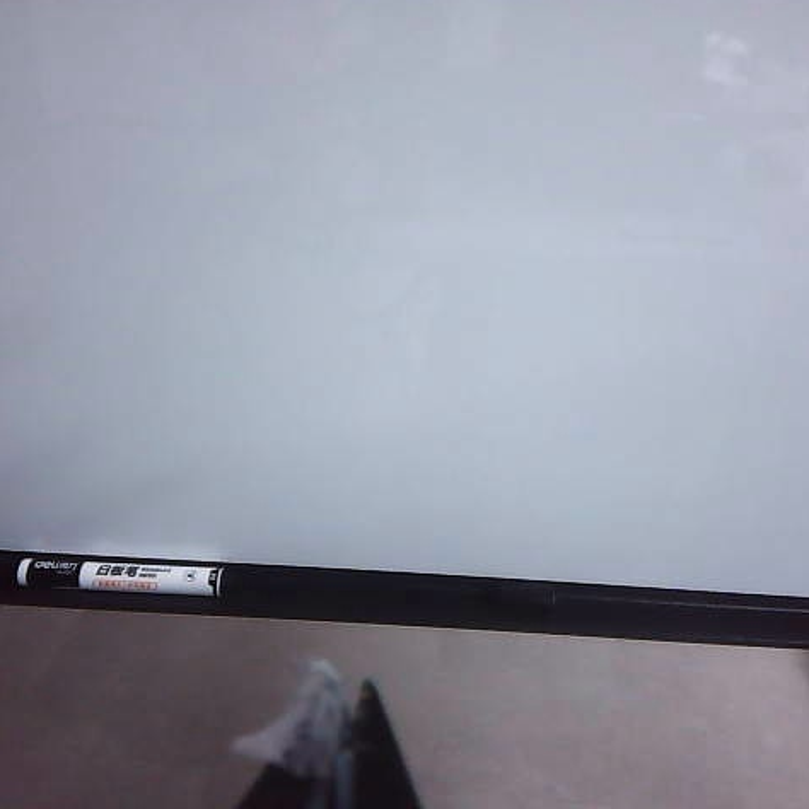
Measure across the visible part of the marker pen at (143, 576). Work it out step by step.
True size ≈ 12.5 cm
Endpoints: (17, 571), (222, 580)
Apparent size = √((222 − 17)² + (580 − 571)²) = 205 px
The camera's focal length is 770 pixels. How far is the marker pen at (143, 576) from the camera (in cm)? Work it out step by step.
Depth = focal length × true size ÷ apparent size = 770 × 12.5 ÷ 205 = 47.0 cm
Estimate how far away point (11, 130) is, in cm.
36.4
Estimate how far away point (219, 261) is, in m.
0.39
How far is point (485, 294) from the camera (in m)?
0.38
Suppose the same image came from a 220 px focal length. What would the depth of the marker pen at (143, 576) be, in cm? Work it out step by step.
Depth = focal length × true size ÷ apparent size = 220 × 12.5 ÷ 205 = 13.4 cm
